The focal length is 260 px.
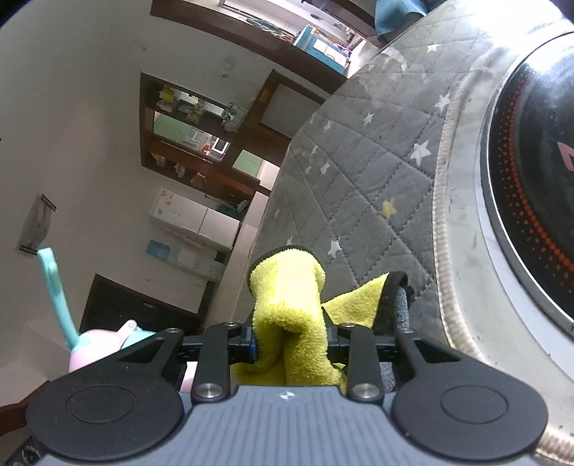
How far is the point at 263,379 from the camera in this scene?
105 mm

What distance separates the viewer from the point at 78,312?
128.60 inches

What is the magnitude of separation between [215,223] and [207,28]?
108.13 inches

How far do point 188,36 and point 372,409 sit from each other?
2830 mm

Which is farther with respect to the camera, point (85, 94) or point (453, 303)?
point (85, 94)

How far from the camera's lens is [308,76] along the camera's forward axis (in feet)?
6.592

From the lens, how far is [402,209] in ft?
0.725

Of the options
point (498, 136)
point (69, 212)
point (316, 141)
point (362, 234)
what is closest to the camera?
point (498, 136)

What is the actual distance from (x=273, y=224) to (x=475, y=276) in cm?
44.1

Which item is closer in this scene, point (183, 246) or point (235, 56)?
point (235, 56)

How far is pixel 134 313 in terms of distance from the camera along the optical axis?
374.9 centimetres

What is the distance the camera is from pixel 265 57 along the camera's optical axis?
1.908 meters

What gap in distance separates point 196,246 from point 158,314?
1.274m

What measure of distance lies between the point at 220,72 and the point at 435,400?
2882 mm

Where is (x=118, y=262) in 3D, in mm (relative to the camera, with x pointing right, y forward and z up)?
(-2597, 3584, -156)

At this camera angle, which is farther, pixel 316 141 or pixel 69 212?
pixel 69 212

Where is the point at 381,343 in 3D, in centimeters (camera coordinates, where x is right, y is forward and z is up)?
(3.4, 8.8, -3.2)

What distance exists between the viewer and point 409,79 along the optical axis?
26.9 cm

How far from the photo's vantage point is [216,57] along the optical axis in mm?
1992

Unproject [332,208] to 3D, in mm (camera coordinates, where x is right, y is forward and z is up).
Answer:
(59, 344, 57)

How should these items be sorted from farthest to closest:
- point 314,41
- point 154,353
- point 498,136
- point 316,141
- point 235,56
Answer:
point 314,41
point 235,56
point 316,141
point 498,136
point 154,353

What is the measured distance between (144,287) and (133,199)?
4.506ft

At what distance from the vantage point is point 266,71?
81.03 inches
